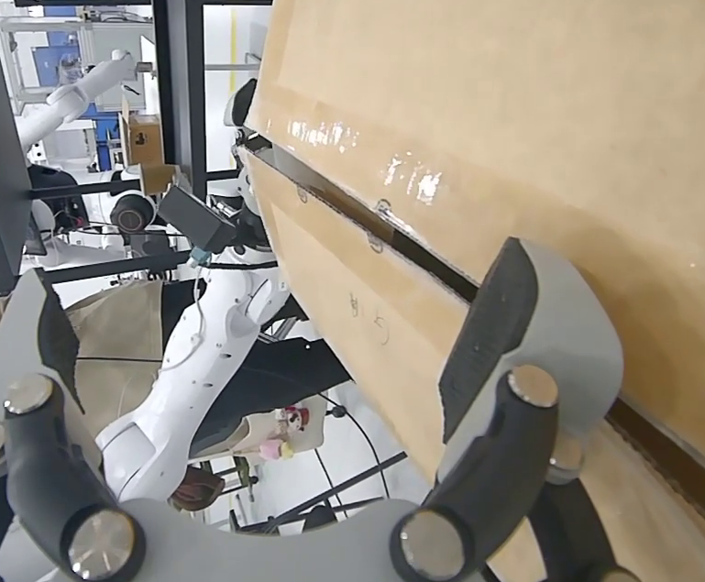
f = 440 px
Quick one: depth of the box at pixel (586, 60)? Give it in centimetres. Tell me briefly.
Somewhere near 9.8 cm.
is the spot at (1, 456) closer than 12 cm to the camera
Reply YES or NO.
YES.
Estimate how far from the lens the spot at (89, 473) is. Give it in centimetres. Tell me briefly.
Estimated at 6.9 cm.
